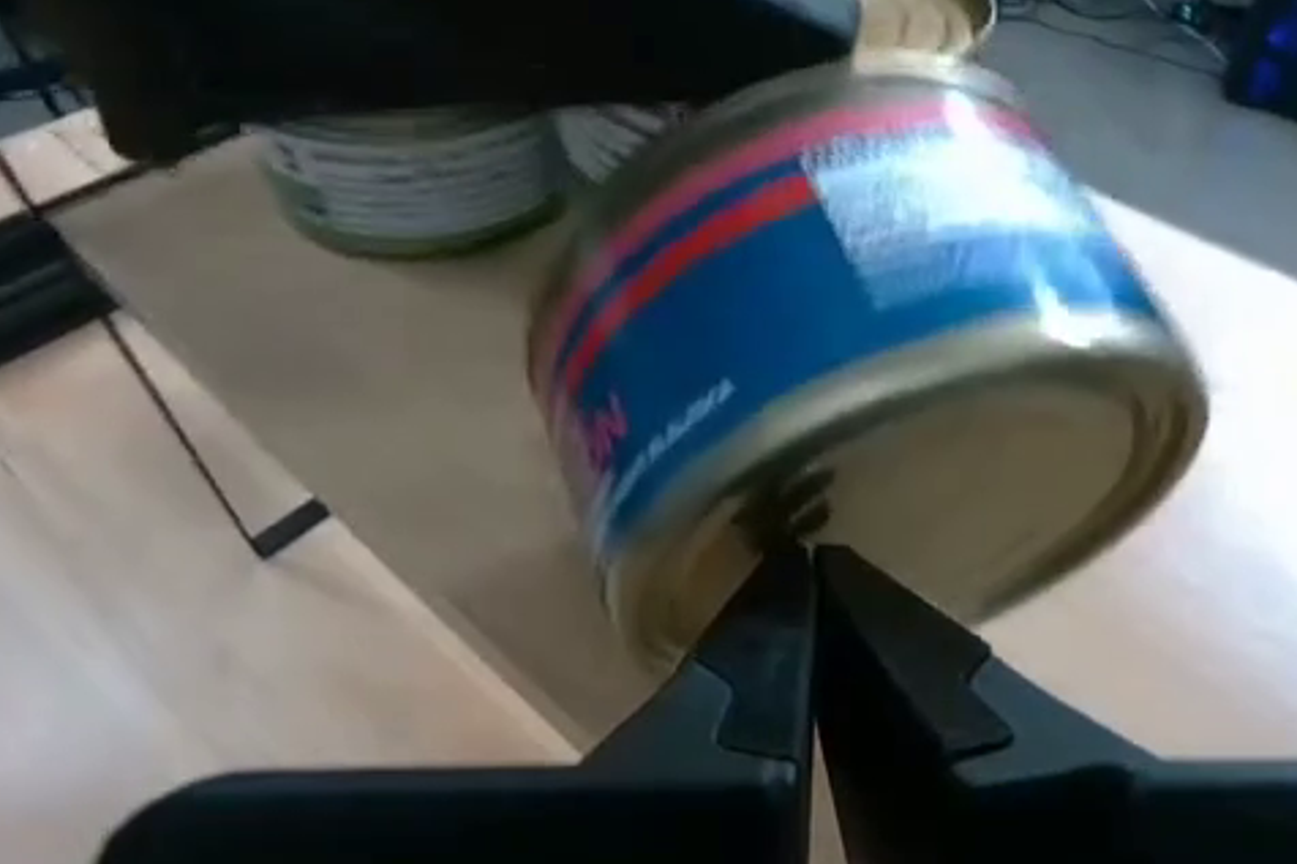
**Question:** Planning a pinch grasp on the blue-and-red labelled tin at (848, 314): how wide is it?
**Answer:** 6.9 centimeters

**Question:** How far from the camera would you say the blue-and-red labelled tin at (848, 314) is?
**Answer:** The camera is 9.0 centimeters from the blue-and-red labelled tin at (848, 314).

